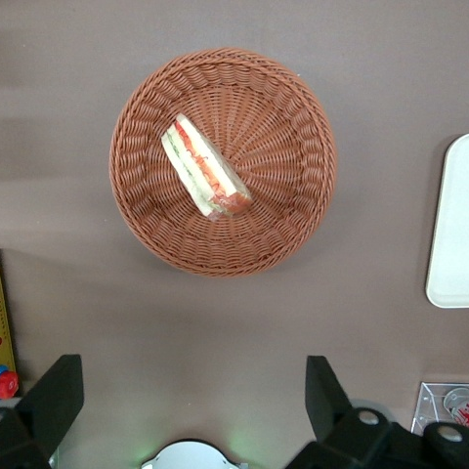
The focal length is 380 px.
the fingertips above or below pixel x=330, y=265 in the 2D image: Below.
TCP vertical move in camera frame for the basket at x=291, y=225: Up.
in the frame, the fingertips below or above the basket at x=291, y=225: Below.
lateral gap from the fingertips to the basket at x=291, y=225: 0.11 m to the right.
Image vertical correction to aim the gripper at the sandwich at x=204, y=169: Up.
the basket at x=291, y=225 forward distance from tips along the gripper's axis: 0.37 m.
